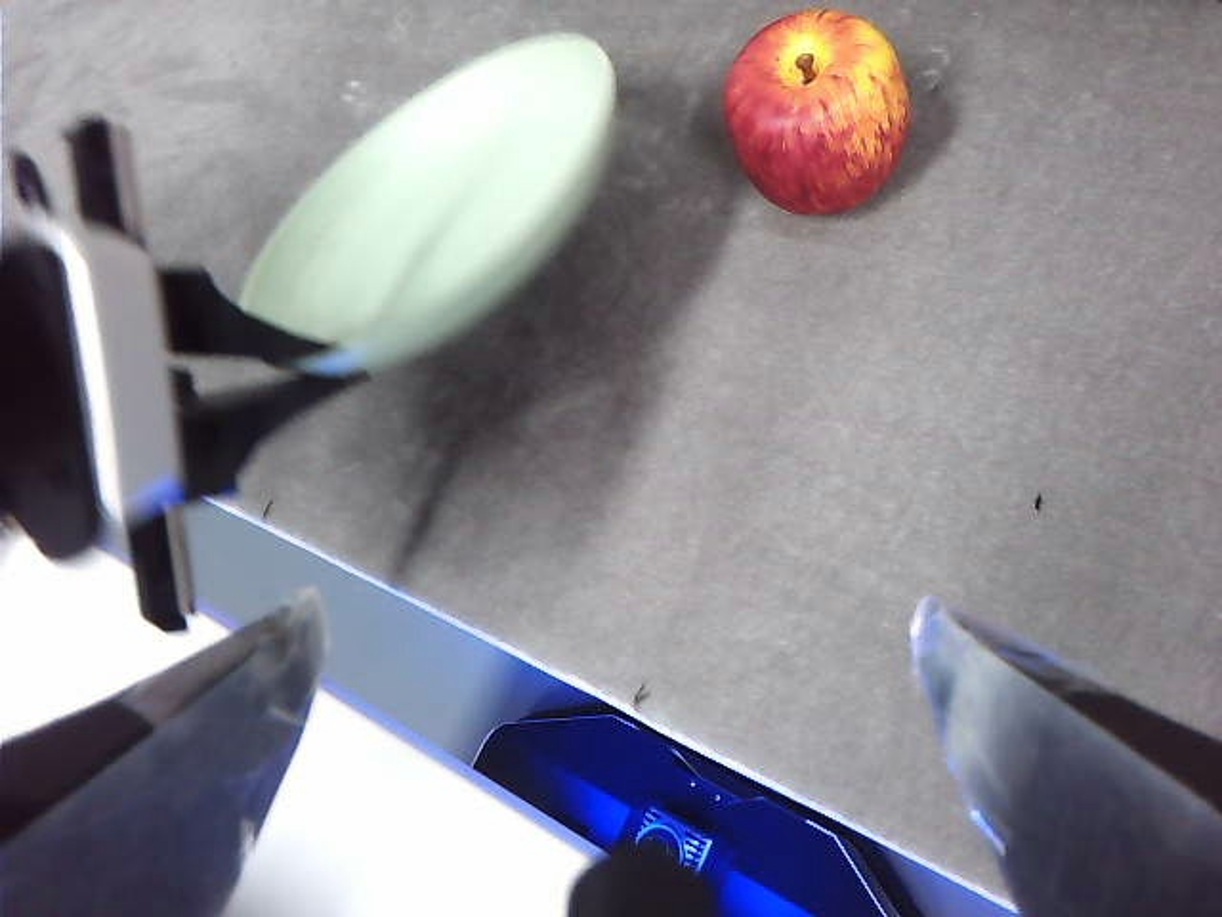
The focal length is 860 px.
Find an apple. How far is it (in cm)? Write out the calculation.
Position in the image: (816, 86)
Opposite edges: (732, 140), (906, 82)
Apparent span = √((906 - 732)² + (140 - 82)²) = 183 px
Physical span ≈ 6.8 cm
Depth = focal length · physical span / apparent span = 860 · 6.8 / 183 = 32.0 cm
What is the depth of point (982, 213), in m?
0.35
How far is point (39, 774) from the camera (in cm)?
7.9
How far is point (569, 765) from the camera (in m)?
1.02
